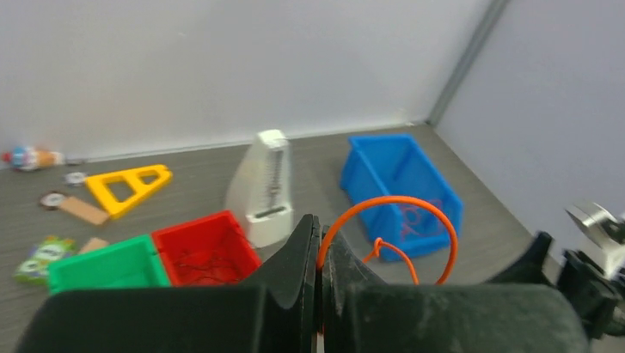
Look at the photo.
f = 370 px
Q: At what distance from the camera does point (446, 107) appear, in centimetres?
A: It's roughly 105.4 cm from the lens.
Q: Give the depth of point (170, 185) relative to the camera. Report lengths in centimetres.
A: Around 68.8 cm.
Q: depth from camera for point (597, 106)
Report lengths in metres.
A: About 0.724 m from the camera.
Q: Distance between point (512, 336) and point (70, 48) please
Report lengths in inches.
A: Close to 26.9 in.
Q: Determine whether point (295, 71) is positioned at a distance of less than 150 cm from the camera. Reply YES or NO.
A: YES
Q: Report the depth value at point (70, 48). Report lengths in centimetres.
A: That's 56.3 cm.
